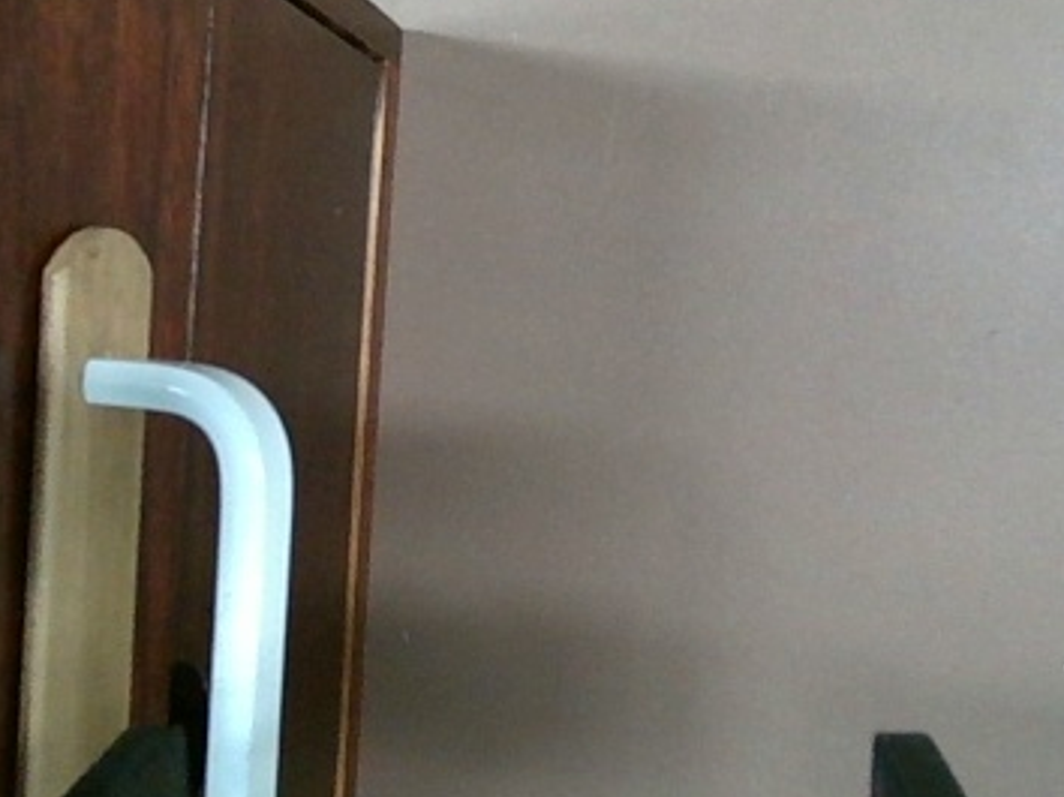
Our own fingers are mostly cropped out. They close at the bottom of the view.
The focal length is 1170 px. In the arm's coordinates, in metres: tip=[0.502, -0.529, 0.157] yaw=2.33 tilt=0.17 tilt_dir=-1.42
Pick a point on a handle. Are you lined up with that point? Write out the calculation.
Handle: at (247, 645)
Spot straight below the gripper: (647, 575)
Error right in the picture ≈ -0.046 m
Error up in the picture ≈ 0.017 m (measured in the arm's xy plane; from this camera angle, the point appears below the landing spot)
Picture right, in the arm's axes = (cos(yaw), sin(yaw)) = (cos(2.33), sin(2.33)) = (-0.688, 0.725)
Picture up, in the arm's axes = (-sin(yaw), cos(yaw)) = (-0.725, -0.688)
Move = error right × picture right + error up × picture up = -0.046 × (-0.688, 0.725) + 0.017 × (-0.725, -0.688) = (0.019, -0.045) m
Target = tip + move = (0.502, -0.529) + (0.019, -0.045) = (0.521, -0.574) m
Distance to move = √(0.019² + (-0.045)²) = 0.049 m
Lined up (within 0.02 m)? 0.049 ≥ 0.02, so no
